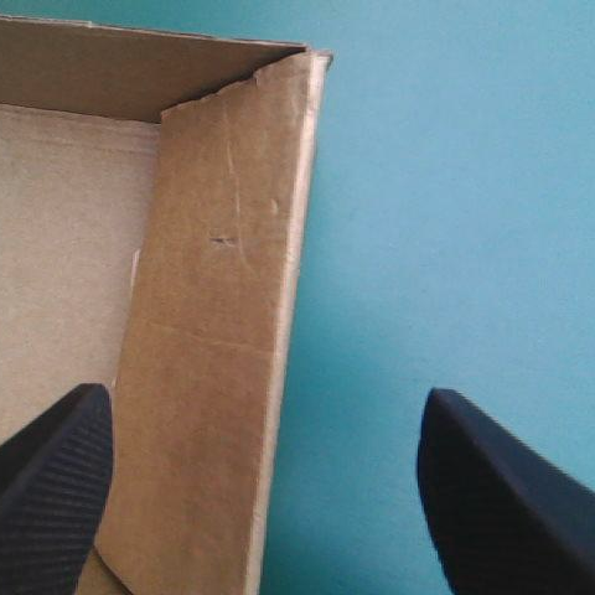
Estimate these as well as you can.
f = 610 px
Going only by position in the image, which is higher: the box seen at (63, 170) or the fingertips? The box seen at (63, 170)
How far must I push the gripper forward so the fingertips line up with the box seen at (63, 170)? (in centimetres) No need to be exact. Approximately 19 centimetres
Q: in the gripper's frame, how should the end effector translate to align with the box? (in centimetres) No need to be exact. Left by 9 centimetres; up by 1 centimetre
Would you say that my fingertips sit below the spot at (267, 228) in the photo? Yes
